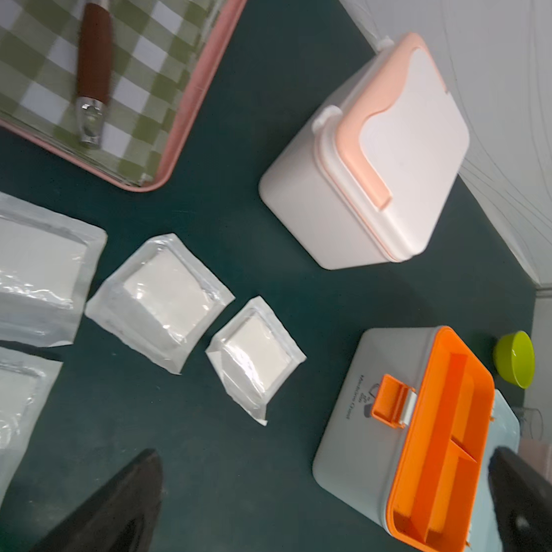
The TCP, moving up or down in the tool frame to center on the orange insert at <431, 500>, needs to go 278 millimetres down.
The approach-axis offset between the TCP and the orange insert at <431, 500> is 165 millimetres.
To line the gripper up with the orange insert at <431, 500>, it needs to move 117 millimetres right.
